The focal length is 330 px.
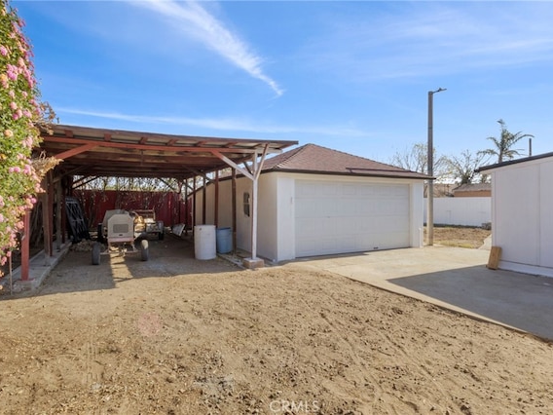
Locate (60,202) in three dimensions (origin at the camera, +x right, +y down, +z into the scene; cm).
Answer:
(-697, -17, 1074)

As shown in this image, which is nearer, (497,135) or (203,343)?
(203,343)

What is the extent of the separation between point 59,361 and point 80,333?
78cm

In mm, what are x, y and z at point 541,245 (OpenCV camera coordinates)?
(5878, 851, 7118)

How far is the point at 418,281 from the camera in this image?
657 cm

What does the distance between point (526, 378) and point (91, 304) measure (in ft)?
18.5

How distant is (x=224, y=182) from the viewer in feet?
43.3

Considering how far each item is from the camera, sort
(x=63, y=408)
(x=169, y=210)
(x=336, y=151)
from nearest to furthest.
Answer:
(x=63, y=408) → (x=336, y=151) → (x=169, y=210)

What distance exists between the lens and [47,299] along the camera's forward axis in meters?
5.44

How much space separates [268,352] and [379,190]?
8.46m

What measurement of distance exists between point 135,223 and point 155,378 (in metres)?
10.2

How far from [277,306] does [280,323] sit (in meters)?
0.74

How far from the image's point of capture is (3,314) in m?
4.69

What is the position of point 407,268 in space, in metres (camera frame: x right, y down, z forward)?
(3.17, 1.47, 7.84)

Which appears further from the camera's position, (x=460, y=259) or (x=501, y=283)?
(x=460, y=259)

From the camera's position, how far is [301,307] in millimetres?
5009

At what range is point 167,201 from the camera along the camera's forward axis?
1878cm

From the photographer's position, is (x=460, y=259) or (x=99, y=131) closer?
(x=99, y=131)

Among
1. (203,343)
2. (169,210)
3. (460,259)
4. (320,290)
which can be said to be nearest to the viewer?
(203,343)

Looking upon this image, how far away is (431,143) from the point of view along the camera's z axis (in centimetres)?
1263

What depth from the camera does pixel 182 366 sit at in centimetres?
316

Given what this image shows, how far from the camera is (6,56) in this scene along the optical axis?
2731 mm

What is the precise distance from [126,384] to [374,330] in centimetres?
281
